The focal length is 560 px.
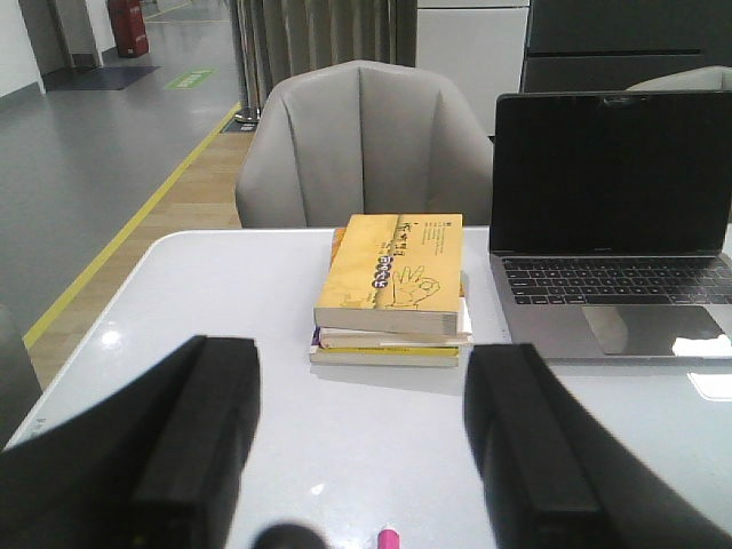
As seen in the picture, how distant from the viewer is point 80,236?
8.149 ft

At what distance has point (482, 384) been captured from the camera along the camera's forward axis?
99 mm

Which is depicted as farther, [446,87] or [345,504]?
[446,87]

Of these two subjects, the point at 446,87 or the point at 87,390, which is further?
the point at 446,87

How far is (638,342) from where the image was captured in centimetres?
58.6

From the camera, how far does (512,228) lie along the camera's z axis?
735 mm

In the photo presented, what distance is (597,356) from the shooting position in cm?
57.0

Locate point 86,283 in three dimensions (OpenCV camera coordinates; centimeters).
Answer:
(-108.2, 13.1, 217.9)

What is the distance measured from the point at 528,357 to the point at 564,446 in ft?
0.08

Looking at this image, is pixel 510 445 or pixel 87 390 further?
pixel 87 390

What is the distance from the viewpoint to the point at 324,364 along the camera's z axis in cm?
58.4

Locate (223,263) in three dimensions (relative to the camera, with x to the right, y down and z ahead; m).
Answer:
(-0.194, 0.020, 0.761)

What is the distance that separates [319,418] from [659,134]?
52.3 cm

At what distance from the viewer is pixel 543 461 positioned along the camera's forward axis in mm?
78

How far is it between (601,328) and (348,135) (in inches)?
24.73

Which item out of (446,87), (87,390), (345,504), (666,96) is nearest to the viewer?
(345,504)

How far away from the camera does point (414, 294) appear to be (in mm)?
572

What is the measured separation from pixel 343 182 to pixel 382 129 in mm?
125

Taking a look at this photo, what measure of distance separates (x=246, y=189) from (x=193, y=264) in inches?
9.70

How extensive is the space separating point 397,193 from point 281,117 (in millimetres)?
263

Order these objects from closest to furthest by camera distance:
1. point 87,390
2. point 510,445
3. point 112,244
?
point 510,445 < point 87,390 < point 112,244

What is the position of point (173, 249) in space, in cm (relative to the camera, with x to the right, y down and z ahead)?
(-27.5, 0.1, 79.8)

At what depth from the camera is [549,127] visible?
0.69m
